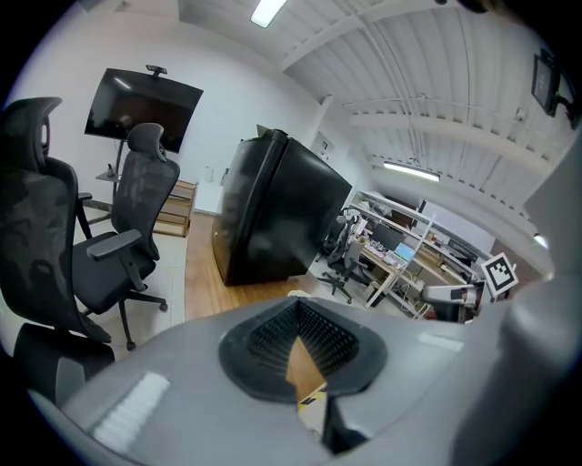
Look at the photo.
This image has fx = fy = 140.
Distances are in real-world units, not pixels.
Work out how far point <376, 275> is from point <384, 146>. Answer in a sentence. The direct distance between point <376, 275> and point <384, 146> works out to 9.6 feet.
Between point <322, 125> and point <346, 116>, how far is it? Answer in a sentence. Measured in 3D, the distance from point <346, 116> to point <322, 125> is 2.2 feet.
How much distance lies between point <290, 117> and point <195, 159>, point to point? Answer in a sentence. Measured in 3D, the distance from point <290, 117> to point <195, 159> is 4.8 feet.
